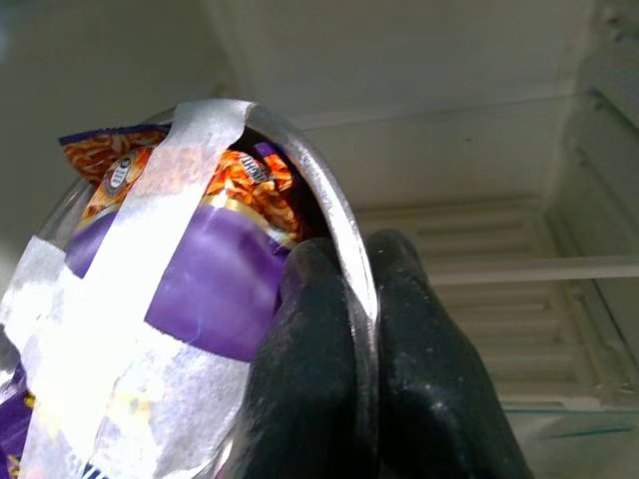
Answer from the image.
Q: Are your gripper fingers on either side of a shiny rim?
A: Yes, they are.
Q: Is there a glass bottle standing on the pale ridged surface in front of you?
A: No, there isn't.
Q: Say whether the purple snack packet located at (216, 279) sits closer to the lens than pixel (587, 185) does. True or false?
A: True
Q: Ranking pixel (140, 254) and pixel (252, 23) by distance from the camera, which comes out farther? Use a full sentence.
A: Of the pair pixel (140, 254) and pixel (252, 23), the one farther out is pixel (252, 23).
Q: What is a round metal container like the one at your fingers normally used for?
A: Holding food or small items.
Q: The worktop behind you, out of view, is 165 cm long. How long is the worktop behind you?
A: 165 cm
